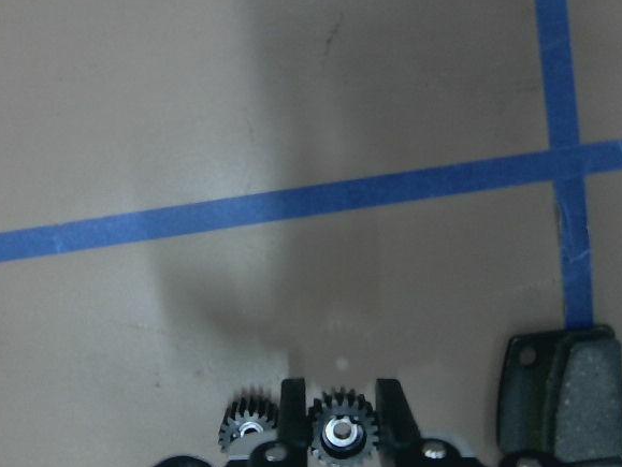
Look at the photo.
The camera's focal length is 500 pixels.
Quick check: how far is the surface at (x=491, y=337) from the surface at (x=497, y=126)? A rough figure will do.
Approx. 0.07m.
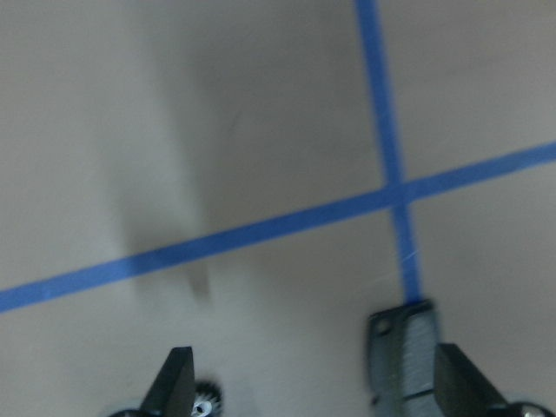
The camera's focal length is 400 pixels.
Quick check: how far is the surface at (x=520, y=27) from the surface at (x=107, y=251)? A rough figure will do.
Approx. 0.22m.
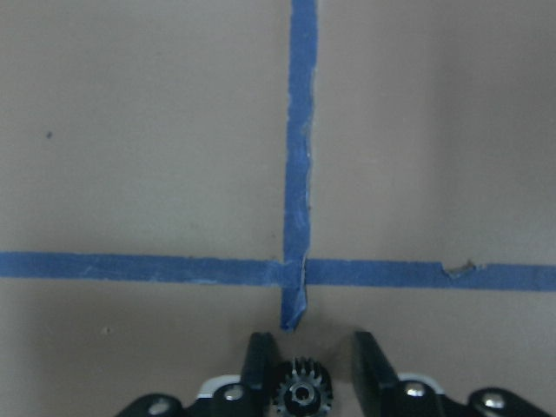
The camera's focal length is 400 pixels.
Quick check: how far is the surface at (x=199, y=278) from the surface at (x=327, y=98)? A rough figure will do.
Approx. 0.08m.
